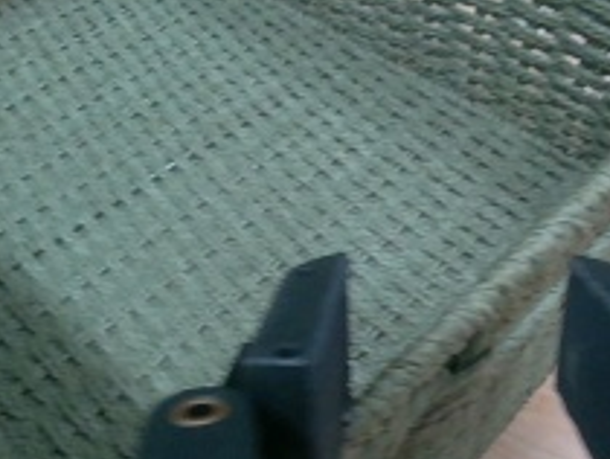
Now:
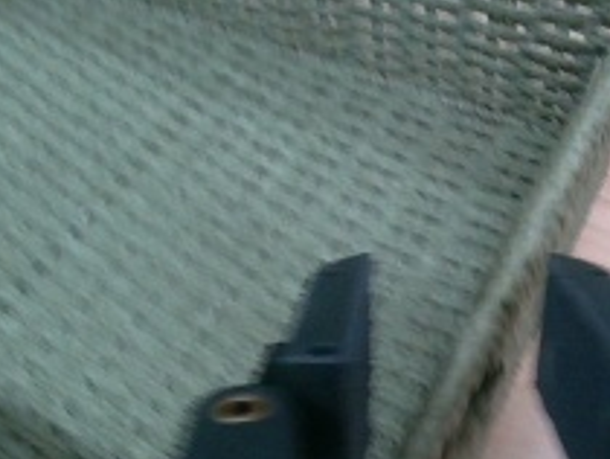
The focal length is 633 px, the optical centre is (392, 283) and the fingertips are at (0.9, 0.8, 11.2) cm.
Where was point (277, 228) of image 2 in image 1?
[336, 216]
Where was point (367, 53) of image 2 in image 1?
[461, 78]
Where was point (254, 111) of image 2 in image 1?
[344, 110]
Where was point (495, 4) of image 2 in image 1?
[588, 50]
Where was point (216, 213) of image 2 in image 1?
[285, 192]
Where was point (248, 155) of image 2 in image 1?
[327, 146]
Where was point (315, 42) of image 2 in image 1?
[415, 59]
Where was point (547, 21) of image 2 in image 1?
out of view
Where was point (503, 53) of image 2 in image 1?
[588, 100]
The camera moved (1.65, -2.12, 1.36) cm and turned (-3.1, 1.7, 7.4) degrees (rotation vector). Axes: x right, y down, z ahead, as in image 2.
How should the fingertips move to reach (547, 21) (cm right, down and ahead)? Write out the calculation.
In image 1: out of view, so can't triangulate
Estimated depth ≈ 24.6 cm
Right of the camera = (x - centre x) · depth / focal length = (547 - 392) · 24.6 / 633 = 6.0 cm
Down from the camera = (y - centre y) · depth / focal length = (21 - 283) · 24.6 / 633 = -10.2 cm
From the fingertips = (right, down, depth) - fingertips = (6.0, -10.2, 24.6) - (0.9, 0.8, 11.2) = (5.1, -11.0, 13.4) cm
Is that point where the fingertips would close? no
